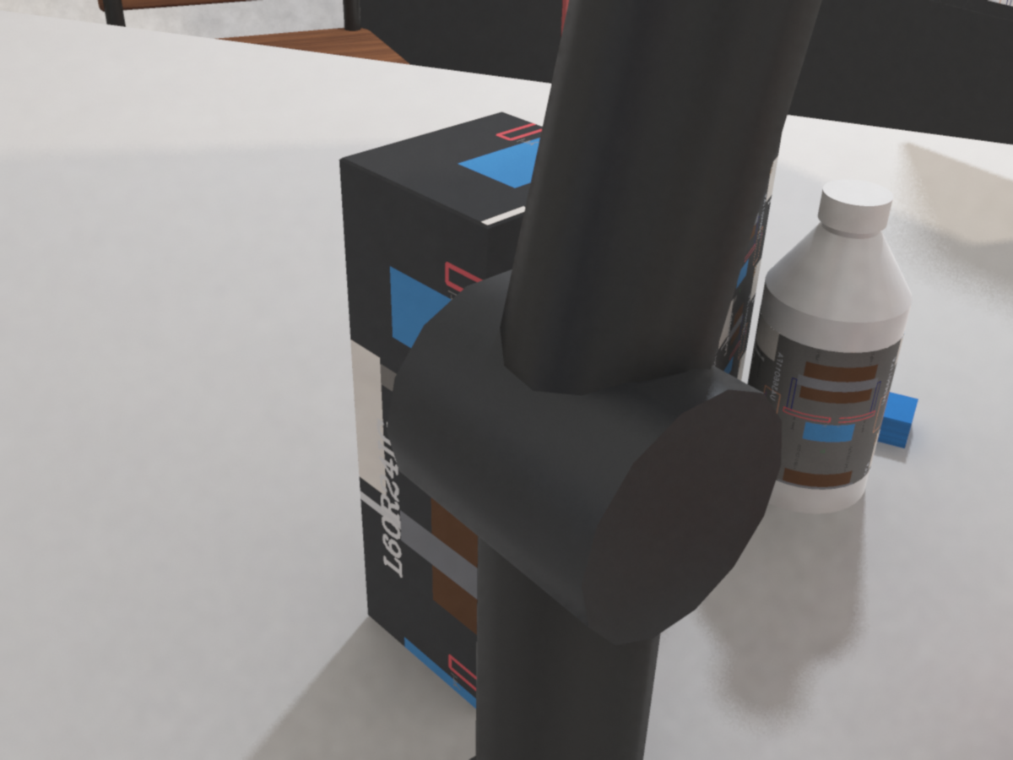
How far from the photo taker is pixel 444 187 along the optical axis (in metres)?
0.34

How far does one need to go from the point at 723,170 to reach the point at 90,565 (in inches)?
15.02

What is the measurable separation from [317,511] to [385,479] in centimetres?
12.5

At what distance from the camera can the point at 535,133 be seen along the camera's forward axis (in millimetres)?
377

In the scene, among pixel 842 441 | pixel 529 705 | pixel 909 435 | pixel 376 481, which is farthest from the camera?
pixel 909 435

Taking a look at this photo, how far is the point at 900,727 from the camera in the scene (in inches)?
16.54

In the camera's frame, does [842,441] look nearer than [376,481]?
No

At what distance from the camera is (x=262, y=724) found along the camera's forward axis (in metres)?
0.41

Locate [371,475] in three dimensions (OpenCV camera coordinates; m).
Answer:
(-0.052, 0.037, 0.416)

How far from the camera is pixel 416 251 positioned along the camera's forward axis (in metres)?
0.34

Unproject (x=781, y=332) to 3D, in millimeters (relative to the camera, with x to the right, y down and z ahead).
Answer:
(125, -22, 492)

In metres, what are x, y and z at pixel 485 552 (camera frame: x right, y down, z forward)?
(-0.005, 0.042, 0.262)

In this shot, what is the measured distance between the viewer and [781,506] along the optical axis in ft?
1.75

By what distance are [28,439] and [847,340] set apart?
1.357ft

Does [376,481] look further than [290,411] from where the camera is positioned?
No

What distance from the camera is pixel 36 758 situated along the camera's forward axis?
39.9cm

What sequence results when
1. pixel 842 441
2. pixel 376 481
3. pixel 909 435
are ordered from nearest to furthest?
pixel 376 481
pixel 842 441
pixel 909 435

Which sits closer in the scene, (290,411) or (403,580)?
(403,580)

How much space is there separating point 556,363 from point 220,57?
1.04 metres

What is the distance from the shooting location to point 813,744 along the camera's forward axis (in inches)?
16.24

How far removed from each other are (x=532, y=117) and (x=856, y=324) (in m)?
0.60

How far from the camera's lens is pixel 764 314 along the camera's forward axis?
0.50 metres

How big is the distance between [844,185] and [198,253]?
0.46 metres
